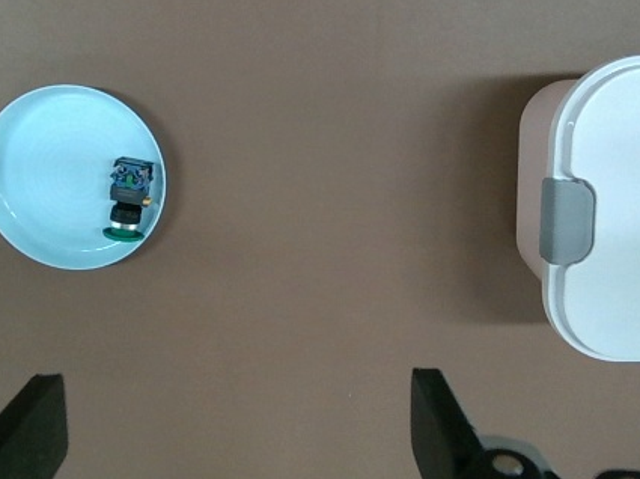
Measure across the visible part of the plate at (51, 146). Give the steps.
True size ≈ 18.3 cm
Edges: (72, 85), (72, 268)
Size in pixels = 268 − 85 = 183 px
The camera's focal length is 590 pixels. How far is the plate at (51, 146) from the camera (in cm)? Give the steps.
Depth = focal length × true size ÷ size in pixels = 590 × 18.3 ÷ 183 = 59.0 cm
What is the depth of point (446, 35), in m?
0.551
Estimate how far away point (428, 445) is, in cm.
12.9
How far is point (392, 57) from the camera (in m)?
0.556
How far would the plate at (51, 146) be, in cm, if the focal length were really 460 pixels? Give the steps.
Depth = focal length × true size ÷ size in pixels = 460 × 18.3 ÷ 183 = 46.0 cm
